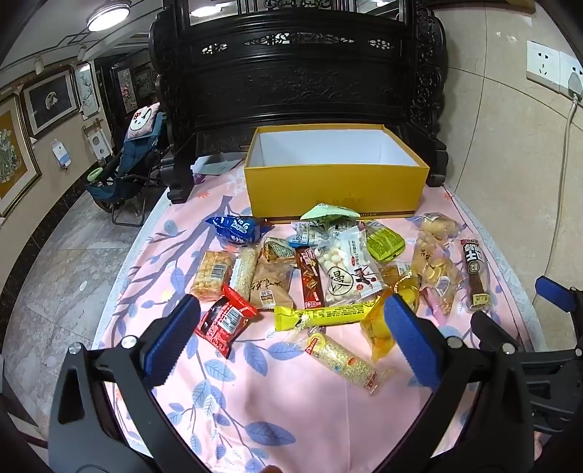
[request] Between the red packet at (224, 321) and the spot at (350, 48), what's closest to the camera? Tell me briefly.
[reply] The red packet at (224, 321).
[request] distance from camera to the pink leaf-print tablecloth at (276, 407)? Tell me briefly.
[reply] Maybe 0.198 m.
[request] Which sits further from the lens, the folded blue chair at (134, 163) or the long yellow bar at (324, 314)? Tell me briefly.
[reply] Farther: the folded blue chair
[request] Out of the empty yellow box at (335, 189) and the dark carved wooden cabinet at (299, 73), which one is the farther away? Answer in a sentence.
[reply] That's the dark carved wooden cabinet.
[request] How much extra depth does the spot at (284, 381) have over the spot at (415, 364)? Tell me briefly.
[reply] 0.154 m farther.
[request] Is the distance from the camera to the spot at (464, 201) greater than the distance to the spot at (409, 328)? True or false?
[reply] True.
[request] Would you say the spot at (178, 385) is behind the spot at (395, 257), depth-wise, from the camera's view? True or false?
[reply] False.
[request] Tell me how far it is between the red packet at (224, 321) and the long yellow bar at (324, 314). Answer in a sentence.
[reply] My estimate is 0.123 m.
